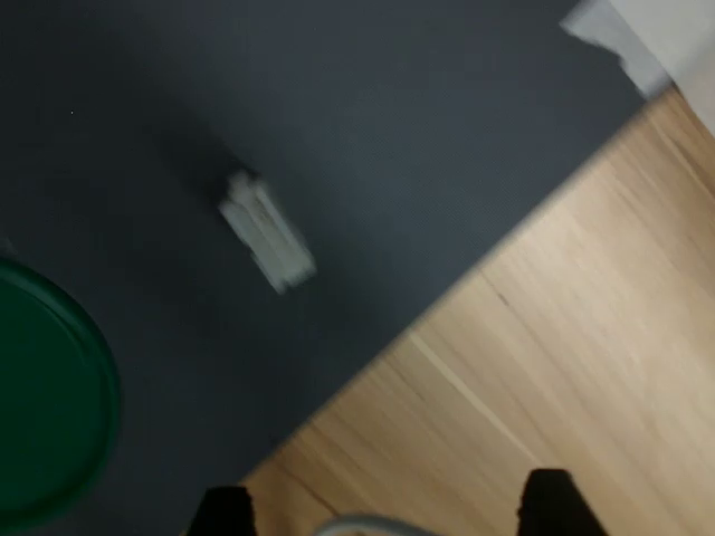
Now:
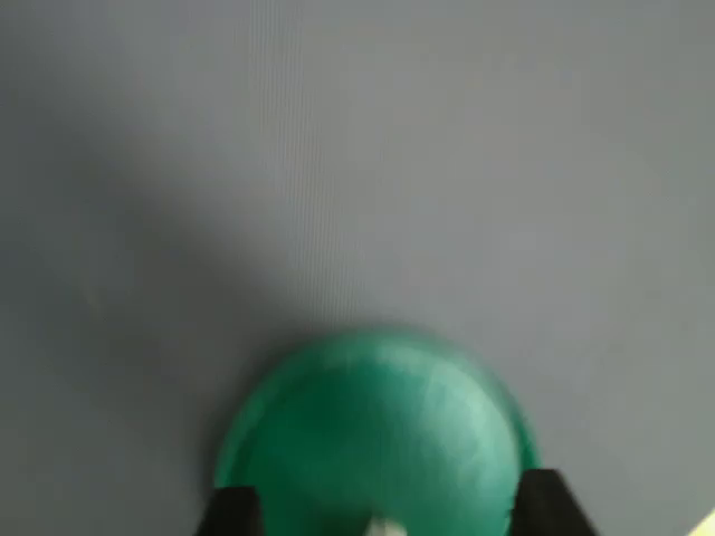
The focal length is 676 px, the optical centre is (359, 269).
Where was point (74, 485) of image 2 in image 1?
out of view
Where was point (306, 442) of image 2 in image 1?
out of view
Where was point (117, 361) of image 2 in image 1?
out of view
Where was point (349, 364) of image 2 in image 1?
out of view
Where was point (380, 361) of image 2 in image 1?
out of view
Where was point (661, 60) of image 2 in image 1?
out of view
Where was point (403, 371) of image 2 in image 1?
out of view
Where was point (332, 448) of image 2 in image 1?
out of view
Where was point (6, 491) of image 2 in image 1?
out of view
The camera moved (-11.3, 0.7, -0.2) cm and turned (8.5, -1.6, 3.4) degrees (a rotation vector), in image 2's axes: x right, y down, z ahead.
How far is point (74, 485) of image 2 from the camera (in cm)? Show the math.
In image 1: out of view, so can't triangulate
Estimated depth ~ 19.2 cm
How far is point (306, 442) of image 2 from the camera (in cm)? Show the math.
In image 1: out of view, so can't triangulate
Estimated depth ~ 19.3 cm
